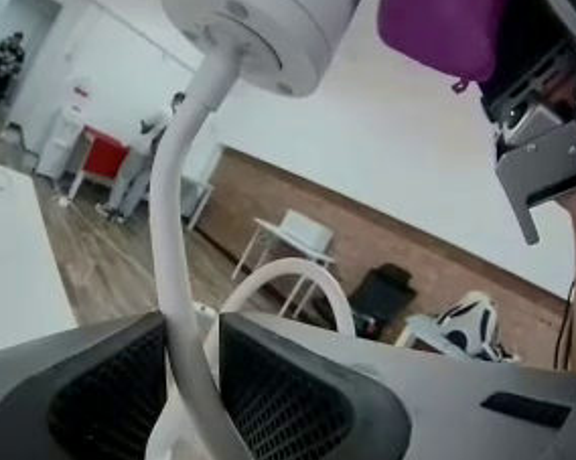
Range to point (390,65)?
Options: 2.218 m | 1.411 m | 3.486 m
3.486 m
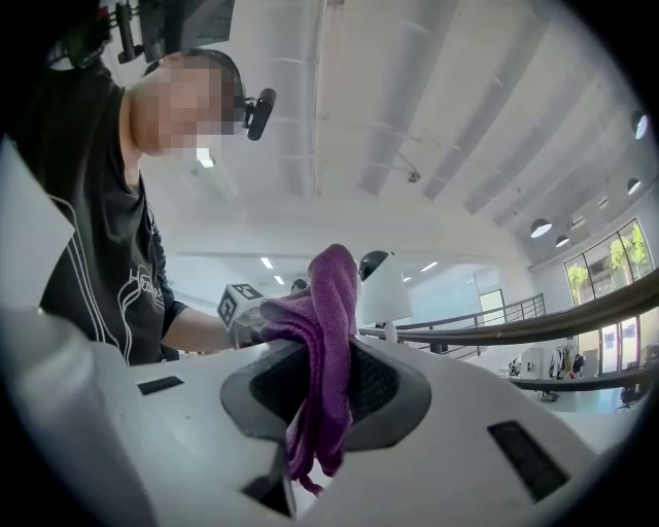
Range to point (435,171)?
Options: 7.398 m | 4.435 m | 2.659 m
2.659 m
